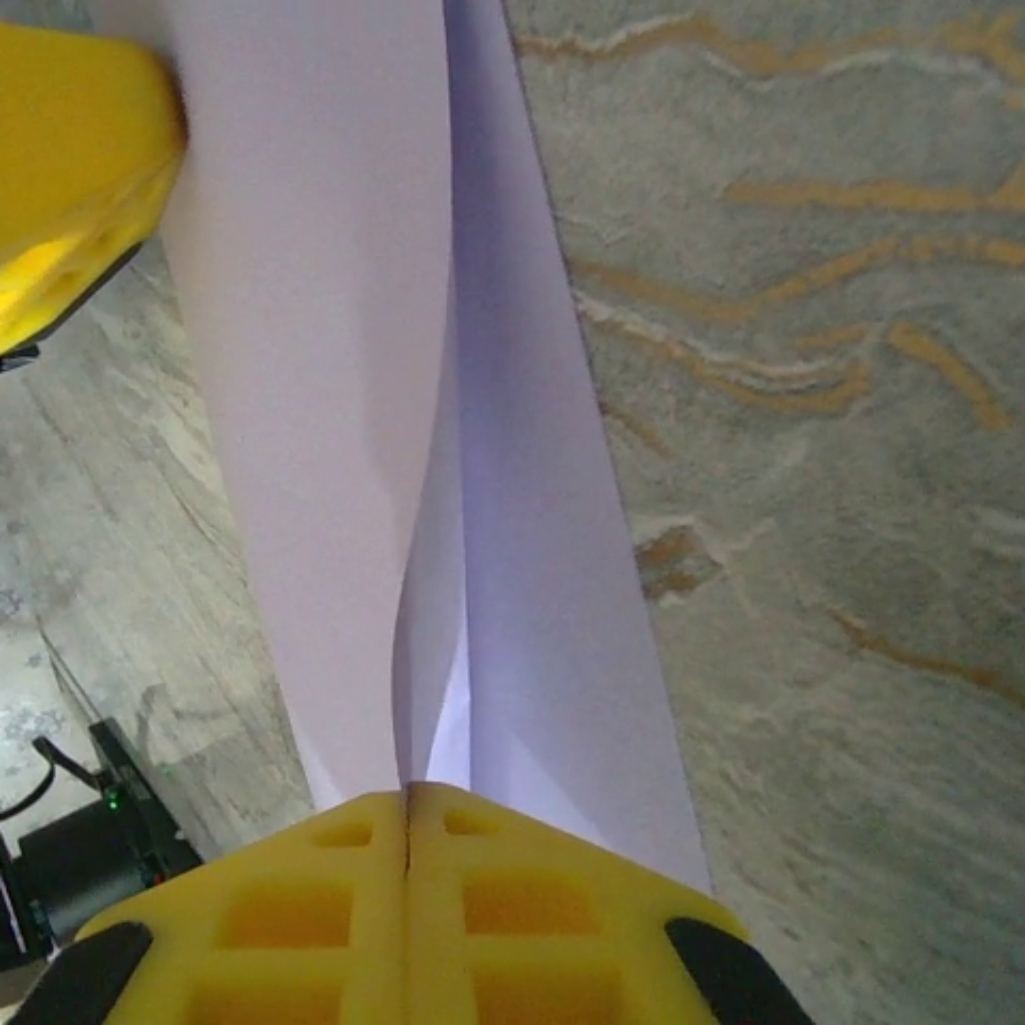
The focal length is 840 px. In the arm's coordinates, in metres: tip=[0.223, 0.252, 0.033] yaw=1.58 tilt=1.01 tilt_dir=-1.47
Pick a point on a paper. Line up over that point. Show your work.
Paper: pixel (353, 387)
Where the gripper would land: (537, 759)
Error right in the image ≈ -0.038 m
Error up in the image ≈ 0.037 m
Image right, in the arm's axes = (cos(yaw), sin(yaw)) = (cos(1.58), sin(1.58)) = (-0.009, 1.000)
Image up, in the arm's axes = (-sin(yaw), cos(yaw)) = (-1.000, -0.009)
Move = error right × image right + error up × image up = -0.038 × (-0.009, 1.000) + 0.037 × (-1.000, -0.009) = (-0.037, -0.038) m
Target = tip + move = (0.223, 0.252) + (-0.037, -0.038) = (0.186, 0.214) m
Length of the move = √((-0.037)² + (-0.038)²) = 0.053 m
Lined up before the move (within 0.02 m)? 0.053 ≥ 0.02, so no
